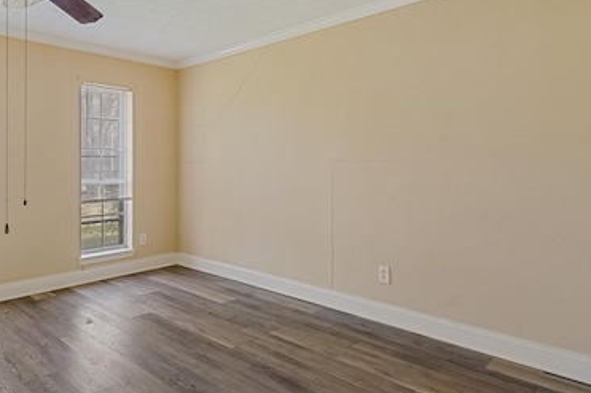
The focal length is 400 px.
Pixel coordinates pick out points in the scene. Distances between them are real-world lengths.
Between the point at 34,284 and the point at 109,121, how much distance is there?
194 cm

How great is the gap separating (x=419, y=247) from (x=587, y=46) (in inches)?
64.5

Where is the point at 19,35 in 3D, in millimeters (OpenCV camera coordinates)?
(-2712, -1577, 3488)

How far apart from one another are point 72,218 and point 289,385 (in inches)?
119

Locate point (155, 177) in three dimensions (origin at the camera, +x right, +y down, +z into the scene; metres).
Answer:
(-1.79, -0.25, 4.84)

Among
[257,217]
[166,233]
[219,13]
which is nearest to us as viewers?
[219,13]

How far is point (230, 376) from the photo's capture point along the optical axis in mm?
2499

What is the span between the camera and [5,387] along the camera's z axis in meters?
2.20

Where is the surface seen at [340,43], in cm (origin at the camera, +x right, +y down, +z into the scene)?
(37, -137, 351)

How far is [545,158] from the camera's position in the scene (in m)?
2.70

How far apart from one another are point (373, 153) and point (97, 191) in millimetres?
3118

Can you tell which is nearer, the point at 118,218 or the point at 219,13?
the point at 219,13

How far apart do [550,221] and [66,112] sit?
14.2ft

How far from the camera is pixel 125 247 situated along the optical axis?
4645 mm

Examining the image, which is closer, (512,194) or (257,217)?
(512,194)

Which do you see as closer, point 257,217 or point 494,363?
point 494,363

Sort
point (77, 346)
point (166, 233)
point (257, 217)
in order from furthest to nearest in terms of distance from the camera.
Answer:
point (166, 233) → point (257, 217) → point (77, 346)

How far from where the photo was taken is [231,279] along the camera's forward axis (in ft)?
14.8

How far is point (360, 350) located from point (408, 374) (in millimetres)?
380

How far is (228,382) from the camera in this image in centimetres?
243

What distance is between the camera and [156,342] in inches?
113

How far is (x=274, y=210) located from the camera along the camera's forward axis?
4.11 m

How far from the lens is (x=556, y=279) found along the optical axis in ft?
8.90
